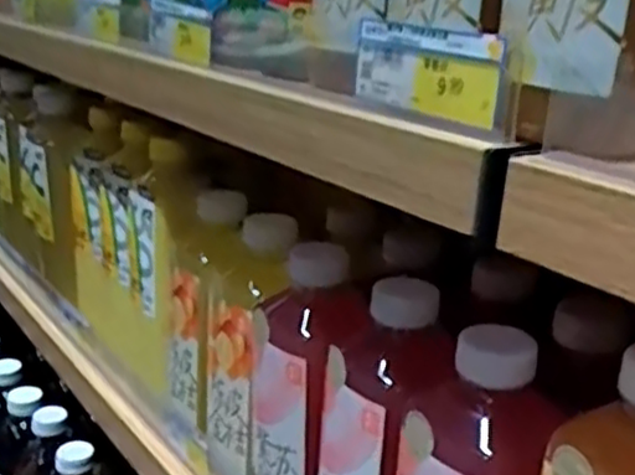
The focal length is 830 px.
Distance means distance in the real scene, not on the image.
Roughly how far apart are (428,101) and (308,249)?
18.2 cm

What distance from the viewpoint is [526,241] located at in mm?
323

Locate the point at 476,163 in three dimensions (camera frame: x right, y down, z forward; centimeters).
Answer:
(6.6, -3.1, 34.3)

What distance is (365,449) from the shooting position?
18.68 inches

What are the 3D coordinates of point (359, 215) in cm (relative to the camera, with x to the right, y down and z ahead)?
(3.0, -1.6, 60.0)

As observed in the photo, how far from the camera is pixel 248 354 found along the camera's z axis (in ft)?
1.912

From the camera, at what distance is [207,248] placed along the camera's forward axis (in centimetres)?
65.2

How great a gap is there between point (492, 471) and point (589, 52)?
7.94 inches

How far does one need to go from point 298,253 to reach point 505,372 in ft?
0.581

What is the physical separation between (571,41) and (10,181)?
916mm

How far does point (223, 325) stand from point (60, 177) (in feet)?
1.444

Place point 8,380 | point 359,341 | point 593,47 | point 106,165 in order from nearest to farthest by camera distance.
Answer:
point 593,47, point 359,341, point 106,165, point 8,380

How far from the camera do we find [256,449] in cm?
57.4

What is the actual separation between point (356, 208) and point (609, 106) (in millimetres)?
295

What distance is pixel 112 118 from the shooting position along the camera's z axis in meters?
0.805

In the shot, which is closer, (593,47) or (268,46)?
(593,47)

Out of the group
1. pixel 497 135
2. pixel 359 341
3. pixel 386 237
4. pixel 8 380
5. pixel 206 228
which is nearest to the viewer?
pixel 497 135

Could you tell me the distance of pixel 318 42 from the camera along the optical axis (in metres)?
0.480

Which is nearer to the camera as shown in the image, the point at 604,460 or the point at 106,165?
the point at 604,460

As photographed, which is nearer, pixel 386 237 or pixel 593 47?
pixel 593 47

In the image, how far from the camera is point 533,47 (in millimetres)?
332

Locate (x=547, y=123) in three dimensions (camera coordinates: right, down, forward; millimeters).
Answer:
(92, -46, 333)

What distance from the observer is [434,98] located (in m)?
0.383
